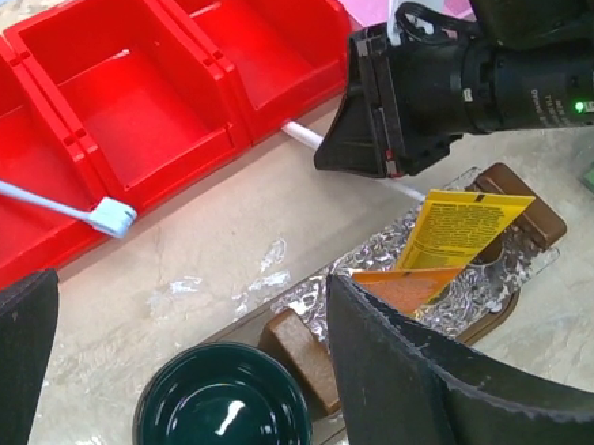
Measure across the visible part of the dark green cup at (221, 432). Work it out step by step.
Physical span ≈ 8.8 cm
Edges: (133, 432), (310, 432)
Span in the image = 310 - 133 = 177 px
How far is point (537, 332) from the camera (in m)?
0.397
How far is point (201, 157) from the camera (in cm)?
41.6
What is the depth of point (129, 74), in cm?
49.6
